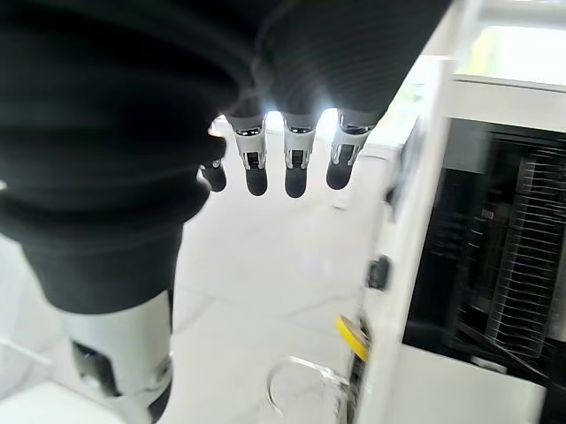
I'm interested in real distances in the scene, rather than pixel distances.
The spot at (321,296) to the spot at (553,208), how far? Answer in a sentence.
That's roughly 32.7 inches.
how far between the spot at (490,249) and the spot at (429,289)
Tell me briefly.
Close to 6.7 inches.
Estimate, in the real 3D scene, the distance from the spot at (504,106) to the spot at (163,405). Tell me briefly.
Approximately 36.3 inches.
